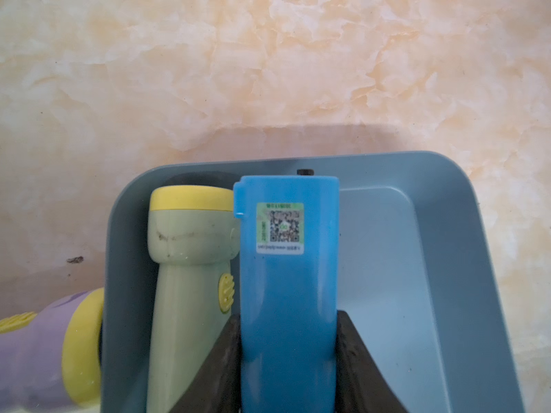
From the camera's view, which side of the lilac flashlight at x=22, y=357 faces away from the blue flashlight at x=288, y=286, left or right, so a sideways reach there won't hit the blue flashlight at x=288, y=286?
left
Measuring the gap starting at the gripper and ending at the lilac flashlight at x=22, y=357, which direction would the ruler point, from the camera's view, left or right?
left
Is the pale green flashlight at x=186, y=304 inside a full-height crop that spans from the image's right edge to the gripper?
no
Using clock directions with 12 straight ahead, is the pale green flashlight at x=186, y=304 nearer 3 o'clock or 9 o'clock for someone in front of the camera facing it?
3 o'clock
